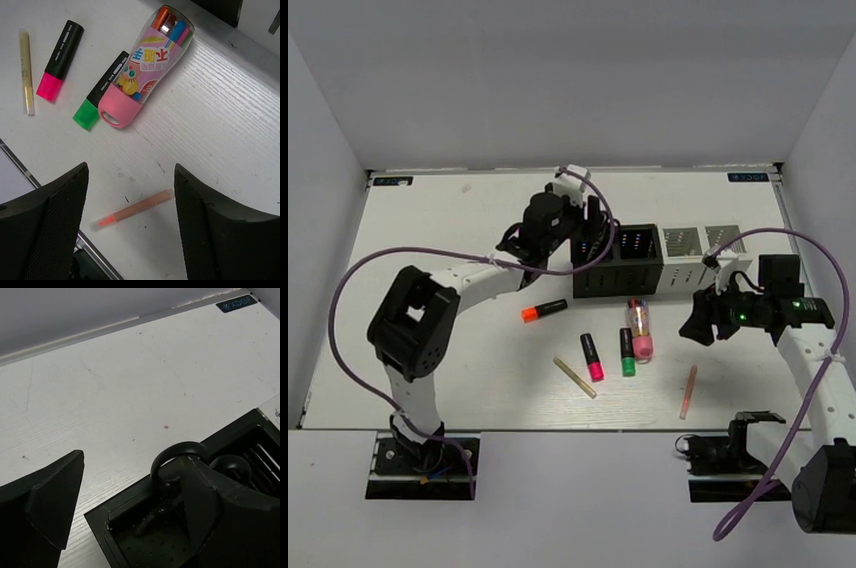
The camera sees the black-handled scissors located at <157, 465> at a depth of 16.2 cm.
The camera depth at pixel <80, 359> is 39.7 cm.
The distance between the lens and pixel <193, 484> is 10.9 cm.
Pixel <166, 477> sits 17.8 cm from the camera.
The segment joining the black-handled scissors located at <157, 465> and pixel <183, 333> has a length of 37.3 cm.
The range from the camera to pixel <183, 333> is 45.8 cm.
Of pixel <3, 358> and pixel <164, 536>, nearest the camera position is pixel <164, 536>.
